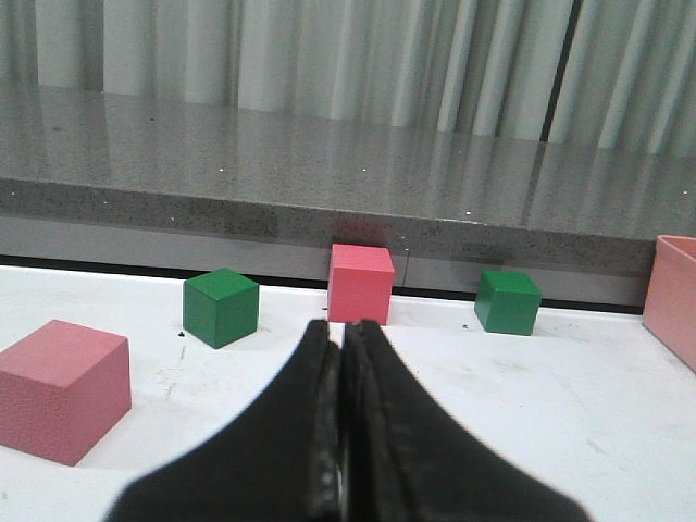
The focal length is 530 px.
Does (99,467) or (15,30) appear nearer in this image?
(99,467)

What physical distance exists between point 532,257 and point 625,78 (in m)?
0.76

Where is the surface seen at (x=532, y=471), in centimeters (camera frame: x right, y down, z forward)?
(12.8, 16.3, 37.5)

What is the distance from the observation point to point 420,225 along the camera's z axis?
572 millimetres

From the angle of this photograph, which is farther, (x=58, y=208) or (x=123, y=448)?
(x=58, y=208)

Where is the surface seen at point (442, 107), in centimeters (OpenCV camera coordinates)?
(20.2, -28.2, 116.1)

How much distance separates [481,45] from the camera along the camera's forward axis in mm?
1141

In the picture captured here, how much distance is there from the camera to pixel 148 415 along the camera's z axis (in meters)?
0.38

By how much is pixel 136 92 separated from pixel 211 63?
165 mm

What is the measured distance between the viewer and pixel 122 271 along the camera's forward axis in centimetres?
59.0

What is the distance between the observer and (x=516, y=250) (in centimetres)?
58.7

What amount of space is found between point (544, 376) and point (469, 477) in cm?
46.3

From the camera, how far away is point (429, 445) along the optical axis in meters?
0.07

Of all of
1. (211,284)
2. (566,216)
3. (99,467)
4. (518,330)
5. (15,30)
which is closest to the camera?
(99,467)

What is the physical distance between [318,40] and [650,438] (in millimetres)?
946

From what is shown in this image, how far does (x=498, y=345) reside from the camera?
1.726 ft

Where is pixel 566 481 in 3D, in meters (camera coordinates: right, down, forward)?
(0.149, 0.168, 0.369)

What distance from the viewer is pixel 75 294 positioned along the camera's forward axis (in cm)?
52.7

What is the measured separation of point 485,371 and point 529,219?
0.21m

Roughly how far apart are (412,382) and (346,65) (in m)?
1.08

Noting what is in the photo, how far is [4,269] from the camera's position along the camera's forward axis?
1.840ft

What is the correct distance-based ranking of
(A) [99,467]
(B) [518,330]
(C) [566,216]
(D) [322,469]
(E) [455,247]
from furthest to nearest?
(C) [566,216] > (E) [455,247] > (B) [518,330] > (A) [99,467] > (D) [322,469]

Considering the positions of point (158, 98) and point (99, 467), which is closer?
point (99, 467)
